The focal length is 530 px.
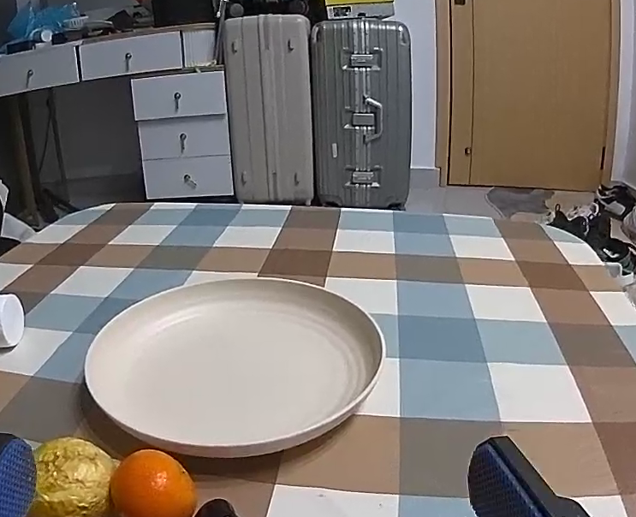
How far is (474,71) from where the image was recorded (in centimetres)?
221.2

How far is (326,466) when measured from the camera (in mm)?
274

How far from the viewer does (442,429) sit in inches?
11.87

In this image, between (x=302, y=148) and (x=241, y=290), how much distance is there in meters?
1.502

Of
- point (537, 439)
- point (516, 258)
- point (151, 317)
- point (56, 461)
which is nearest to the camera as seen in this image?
point (56, 461)

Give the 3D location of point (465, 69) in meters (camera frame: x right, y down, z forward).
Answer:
(0.677, -0.851, 2.208)

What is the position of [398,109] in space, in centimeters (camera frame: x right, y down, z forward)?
(29.2, -52.5, 180.3)

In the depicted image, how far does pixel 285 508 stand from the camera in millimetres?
245

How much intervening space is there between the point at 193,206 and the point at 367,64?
1.228m

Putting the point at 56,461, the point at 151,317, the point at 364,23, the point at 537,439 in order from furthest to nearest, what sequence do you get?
the point at 364,23, the point at 151,317, the point at 537,439, the point at 56,461

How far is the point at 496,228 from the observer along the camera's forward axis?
24.54 inches

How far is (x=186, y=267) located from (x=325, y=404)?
259 millimetres

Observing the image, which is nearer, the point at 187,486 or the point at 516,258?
the point at 187,486

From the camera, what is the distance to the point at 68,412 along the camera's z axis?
30.8 centimetres

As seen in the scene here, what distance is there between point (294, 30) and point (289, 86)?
0.658 ft

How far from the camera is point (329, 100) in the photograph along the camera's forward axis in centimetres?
179.1

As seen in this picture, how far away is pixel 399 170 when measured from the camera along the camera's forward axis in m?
1.893

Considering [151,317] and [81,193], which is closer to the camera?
[151,317]

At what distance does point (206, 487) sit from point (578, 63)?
254.9 cm

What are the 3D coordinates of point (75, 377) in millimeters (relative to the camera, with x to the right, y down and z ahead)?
(-174, 85, 344)

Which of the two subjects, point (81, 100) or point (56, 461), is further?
point (81, 100)

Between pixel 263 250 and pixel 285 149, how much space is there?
136.3 centimetres

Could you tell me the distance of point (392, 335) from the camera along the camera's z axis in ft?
1.314
